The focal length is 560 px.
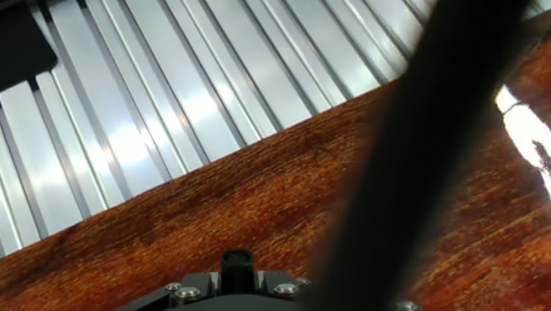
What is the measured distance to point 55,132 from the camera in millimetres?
549

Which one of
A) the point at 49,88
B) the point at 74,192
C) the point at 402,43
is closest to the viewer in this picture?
the point at 74,192

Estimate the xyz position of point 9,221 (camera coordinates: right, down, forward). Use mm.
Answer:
(-243, 60, 508)

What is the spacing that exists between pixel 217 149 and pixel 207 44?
12.6 cm

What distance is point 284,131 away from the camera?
0.557m

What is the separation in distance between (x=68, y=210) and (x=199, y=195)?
122 millimetres

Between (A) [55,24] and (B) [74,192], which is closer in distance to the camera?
(B) [74,192]

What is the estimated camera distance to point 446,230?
1.711 ft

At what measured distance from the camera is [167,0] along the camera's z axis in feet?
2.045

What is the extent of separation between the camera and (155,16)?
0.612m

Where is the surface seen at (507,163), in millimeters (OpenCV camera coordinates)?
(219, 7, 552)

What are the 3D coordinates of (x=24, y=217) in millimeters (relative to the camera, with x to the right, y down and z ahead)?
(-230, 57, 510)

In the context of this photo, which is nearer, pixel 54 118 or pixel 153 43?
pixel 54 118

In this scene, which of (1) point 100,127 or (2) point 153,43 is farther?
(2) point 153,43

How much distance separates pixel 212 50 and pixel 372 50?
0.170m

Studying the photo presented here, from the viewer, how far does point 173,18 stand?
0.613 m

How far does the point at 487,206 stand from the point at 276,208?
0.634ft

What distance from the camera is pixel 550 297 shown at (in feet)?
1.642

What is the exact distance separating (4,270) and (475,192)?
42.9cm

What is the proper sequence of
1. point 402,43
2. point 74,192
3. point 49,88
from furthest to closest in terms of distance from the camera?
point 402,43
point 49,88
point 74,192

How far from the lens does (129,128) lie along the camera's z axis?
55.4cm

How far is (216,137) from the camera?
0.553m

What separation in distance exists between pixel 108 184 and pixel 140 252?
7.5 centimetres
